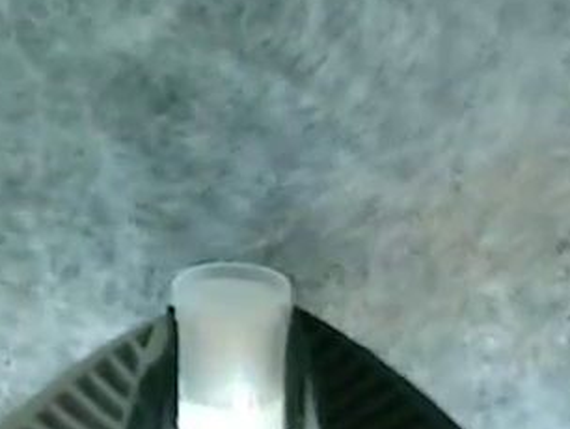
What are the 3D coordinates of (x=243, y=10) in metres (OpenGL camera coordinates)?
(-0.006, 0.028, -0.114)

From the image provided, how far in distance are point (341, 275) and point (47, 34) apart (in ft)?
0.183

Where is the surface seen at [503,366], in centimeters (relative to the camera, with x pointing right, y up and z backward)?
(3.6, -2.5, -13.9)

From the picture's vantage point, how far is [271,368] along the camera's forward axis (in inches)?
4.84

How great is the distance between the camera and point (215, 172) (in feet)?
0.404

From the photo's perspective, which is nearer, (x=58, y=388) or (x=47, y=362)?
(x=58, y=388)

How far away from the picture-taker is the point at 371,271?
0.429 ft

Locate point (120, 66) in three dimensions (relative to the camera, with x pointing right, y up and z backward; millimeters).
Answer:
(-23, 21, -116)

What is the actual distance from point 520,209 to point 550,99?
0.057ft

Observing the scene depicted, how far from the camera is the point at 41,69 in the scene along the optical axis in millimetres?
116

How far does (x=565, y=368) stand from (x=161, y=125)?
0.077 metres

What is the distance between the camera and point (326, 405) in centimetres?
10.5

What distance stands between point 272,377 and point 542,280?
0.149ft

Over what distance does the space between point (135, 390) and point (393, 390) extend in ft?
0.107

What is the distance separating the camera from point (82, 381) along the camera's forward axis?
0.107 metres

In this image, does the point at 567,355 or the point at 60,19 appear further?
the point at 567,355

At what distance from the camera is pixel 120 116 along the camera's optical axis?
0.119 meters

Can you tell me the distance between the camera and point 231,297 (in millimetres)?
121

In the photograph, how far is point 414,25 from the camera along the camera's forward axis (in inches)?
4.58

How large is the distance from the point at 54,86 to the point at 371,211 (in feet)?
0.162
